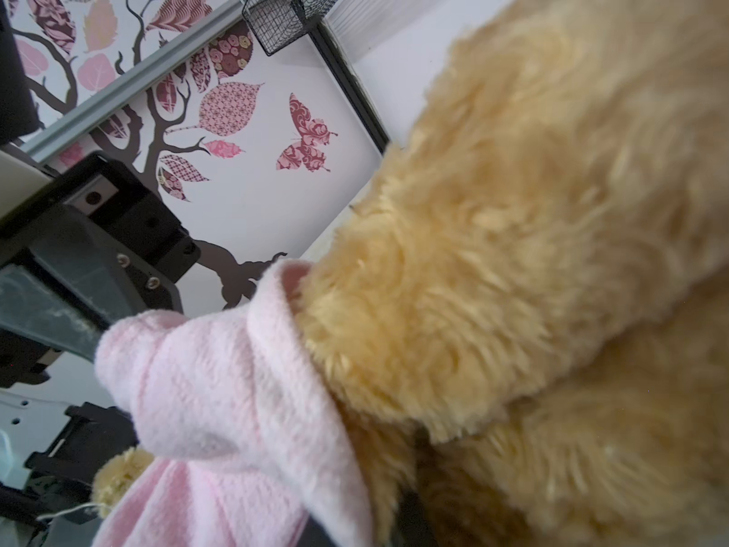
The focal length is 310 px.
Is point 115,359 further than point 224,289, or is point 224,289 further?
point 224,289

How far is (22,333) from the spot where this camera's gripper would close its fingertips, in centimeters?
12.6

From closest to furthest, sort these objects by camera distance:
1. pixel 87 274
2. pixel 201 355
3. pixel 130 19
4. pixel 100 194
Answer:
pixel 201 355
pixel 87 274
pixel 100 194
pixel 130 19

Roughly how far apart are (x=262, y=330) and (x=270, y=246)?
705mm

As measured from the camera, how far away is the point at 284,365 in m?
0.070

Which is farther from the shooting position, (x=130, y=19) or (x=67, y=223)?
(x=130, y=19)

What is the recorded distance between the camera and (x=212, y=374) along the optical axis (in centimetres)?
7.7

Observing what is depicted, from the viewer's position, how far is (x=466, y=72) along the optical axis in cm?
5.6

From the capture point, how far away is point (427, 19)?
56.5cm

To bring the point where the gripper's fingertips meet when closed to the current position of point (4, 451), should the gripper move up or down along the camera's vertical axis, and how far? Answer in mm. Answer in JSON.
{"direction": "down", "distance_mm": 111}

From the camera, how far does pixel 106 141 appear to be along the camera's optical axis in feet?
1.839

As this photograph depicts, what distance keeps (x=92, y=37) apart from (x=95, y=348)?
2.309 ft

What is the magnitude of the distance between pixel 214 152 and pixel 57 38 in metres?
0.281

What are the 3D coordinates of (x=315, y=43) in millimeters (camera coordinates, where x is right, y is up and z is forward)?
(-122, 534, 735)

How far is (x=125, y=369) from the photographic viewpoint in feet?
0.319

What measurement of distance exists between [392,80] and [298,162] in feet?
0.955

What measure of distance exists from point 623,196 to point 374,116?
86.9 cm

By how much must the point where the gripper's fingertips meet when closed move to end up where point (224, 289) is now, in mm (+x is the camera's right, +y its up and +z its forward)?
(-319, 15, 608)

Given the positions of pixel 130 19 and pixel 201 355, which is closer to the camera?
pixel 201 355

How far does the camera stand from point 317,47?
0.740 metres

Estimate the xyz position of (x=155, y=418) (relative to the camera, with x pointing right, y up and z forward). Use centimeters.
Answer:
(-5.7, -3.7, 8.6)

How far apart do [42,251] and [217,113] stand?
65.0cm

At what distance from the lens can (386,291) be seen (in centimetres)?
6.2

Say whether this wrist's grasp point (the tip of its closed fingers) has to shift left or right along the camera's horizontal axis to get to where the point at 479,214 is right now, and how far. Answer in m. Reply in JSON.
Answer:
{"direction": "right", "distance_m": 0.020}

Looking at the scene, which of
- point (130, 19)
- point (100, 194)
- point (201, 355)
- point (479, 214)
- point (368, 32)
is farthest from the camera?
point (368, 32)

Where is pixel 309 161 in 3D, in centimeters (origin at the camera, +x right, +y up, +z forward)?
(-14.0, 27.0, 77.0)

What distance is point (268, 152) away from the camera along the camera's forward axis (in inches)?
28.20
